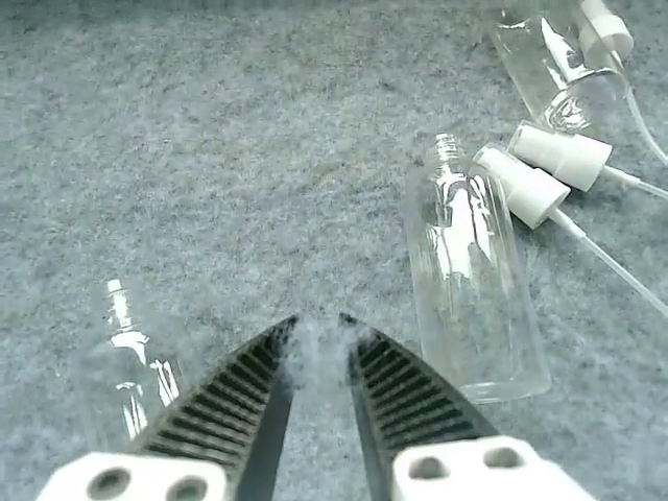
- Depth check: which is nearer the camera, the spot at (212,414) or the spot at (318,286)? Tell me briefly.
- The spot at (212,414) is nearer the lens.
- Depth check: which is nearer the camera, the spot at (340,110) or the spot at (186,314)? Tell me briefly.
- The spot at (186,314) is nearer the lens.
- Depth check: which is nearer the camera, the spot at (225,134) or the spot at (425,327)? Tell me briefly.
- The spot at (425,327) is nearer the lens.
